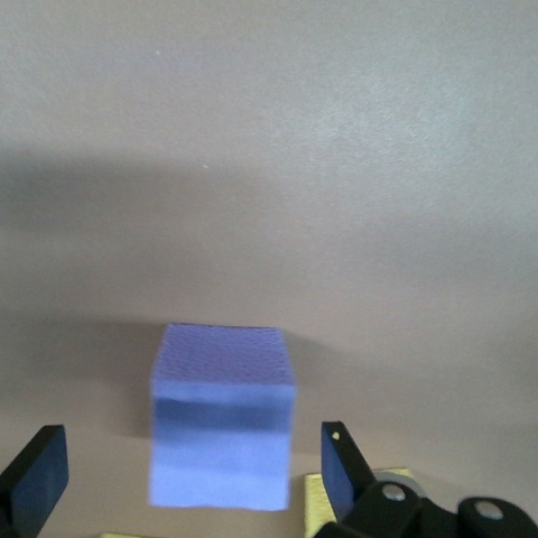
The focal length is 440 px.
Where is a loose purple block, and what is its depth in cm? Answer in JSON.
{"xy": [221, 432], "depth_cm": 17.9}
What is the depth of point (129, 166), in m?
0.205
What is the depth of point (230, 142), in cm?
20.2
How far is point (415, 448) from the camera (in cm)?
24.2
